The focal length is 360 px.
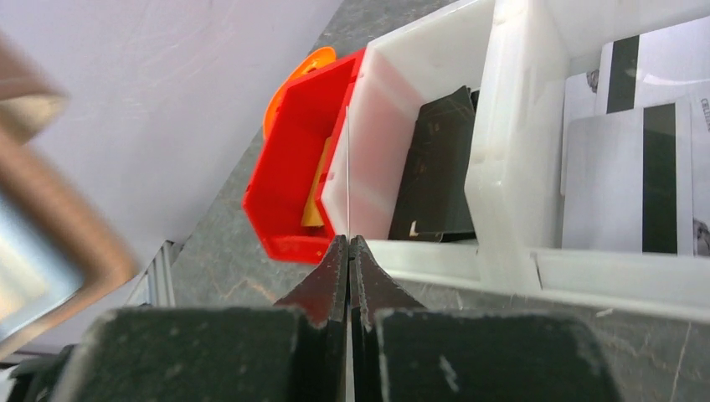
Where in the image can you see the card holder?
(50,210)

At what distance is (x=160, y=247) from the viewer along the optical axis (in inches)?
26.67

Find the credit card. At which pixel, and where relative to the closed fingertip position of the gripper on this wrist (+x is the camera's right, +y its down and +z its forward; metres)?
(346, 176), offset (-0.003, -0.035, 0.111)

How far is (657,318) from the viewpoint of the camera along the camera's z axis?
17.0 centimetres

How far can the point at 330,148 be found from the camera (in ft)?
0.89

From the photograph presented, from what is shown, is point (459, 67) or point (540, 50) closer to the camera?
point (540, 50)

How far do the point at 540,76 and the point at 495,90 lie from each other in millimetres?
40

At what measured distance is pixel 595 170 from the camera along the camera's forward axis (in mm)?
201

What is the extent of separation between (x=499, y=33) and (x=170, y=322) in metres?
0.22

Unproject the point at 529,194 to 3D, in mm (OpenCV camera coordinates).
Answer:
(90, -4, 183)

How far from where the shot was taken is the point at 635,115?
19.7 centimetres

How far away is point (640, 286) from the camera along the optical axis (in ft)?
0.49

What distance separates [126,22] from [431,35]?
0.47m

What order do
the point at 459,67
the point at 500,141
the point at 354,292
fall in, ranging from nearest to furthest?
the point at 354,292 → the point at 500,141 → the point at 459,67

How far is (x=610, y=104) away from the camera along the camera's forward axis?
0.690ft

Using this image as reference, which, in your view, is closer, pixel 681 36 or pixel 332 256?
pixel 332 256

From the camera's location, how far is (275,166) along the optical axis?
1.183ft

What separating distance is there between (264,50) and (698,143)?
57.9 centimetres

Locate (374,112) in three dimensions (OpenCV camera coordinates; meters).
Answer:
(0.017, -0.071, 0.286)
